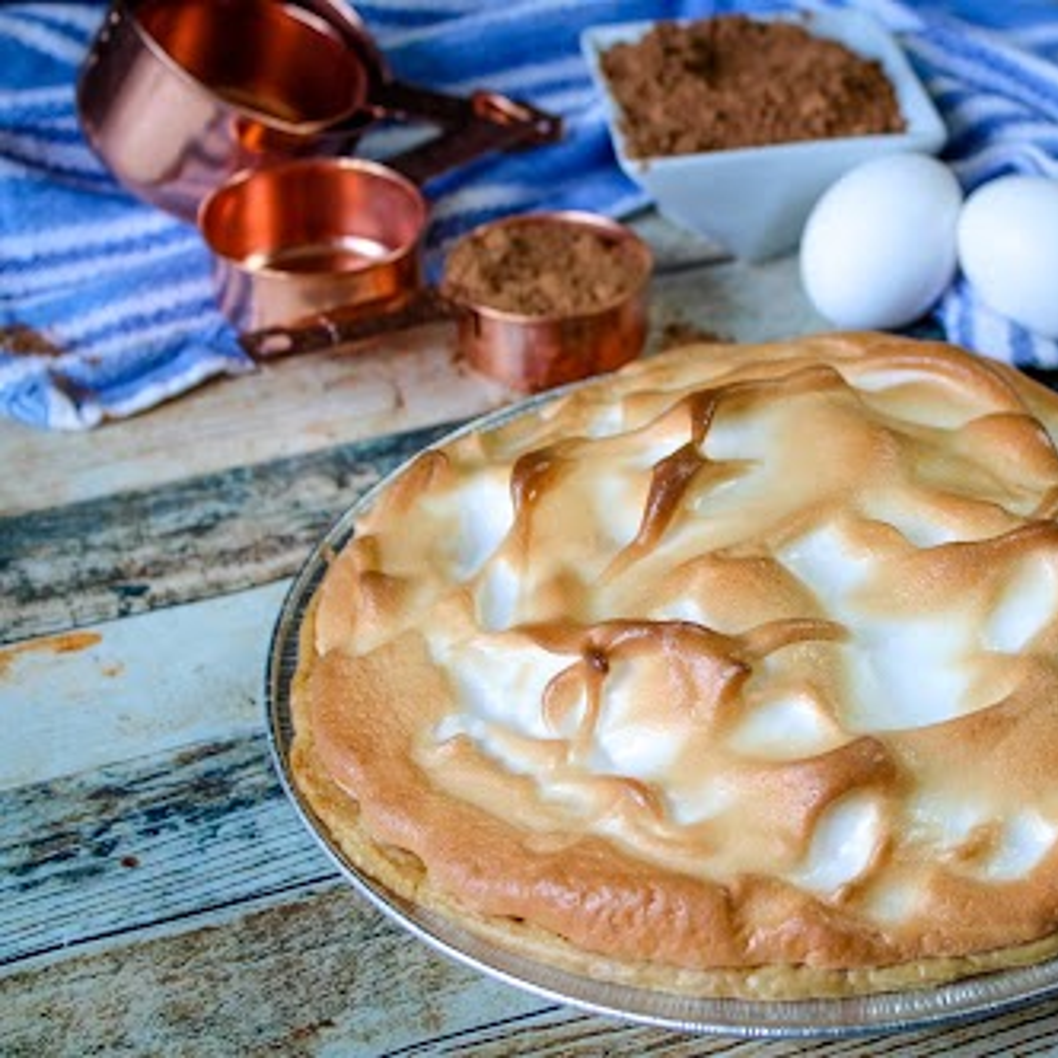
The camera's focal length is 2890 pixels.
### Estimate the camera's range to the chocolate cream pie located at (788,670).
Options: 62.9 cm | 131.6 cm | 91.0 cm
62.9 cm

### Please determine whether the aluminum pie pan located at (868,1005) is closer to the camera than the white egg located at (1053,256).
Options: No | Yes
Yes

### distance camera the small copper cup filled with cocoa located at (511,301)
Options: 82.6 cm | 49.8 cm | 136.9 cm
82.6 cm

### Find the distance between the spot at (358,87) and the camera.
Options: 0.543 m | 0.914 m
0.914 m

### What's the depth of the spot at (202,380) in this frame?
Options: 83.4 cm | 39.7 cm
83.4 cm

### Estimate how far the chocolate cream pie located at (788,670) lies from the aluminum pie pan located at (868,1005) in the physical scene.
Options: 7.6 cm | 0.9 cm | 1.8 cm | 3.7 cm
7.6 cm

